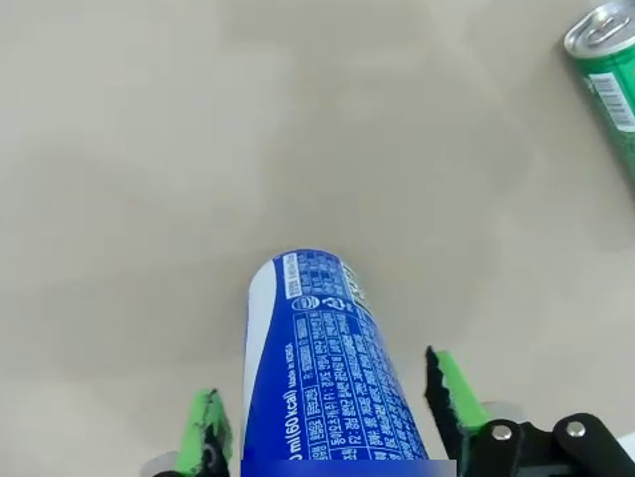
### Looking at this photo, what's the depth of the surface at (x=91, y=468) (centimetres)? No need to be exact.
about 24 centimetres

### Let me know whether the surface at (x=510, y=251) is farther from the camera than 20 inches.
no

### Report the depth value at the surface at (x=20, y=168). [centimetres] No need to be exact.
about 18 centimetres

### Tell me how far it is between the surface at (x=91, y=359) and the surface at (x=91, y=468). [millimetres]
about 83 millimetres

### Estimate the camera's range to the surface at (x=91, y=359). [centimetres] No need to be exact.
about 21 centimetres

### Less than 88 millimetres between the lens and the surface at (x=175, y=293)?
no

